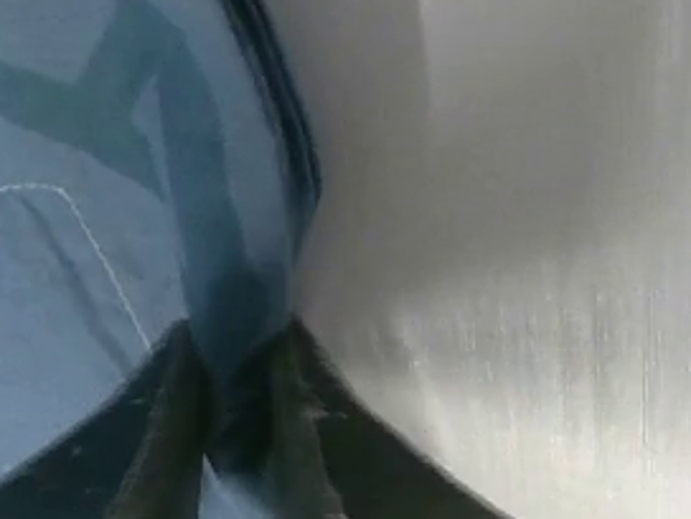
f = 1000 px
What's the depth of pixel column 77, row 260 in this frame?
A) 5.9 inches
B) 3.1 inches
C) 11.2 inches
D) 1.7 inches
A
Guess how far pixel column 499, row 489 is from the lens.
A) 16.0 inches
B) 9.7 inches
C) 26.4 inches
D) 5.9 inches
D
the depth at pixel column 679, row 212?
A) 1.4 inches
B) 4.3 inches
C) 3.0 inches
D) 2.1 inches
B
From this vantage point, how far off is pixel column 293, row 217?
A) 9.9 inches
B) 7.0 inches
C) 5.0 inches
C
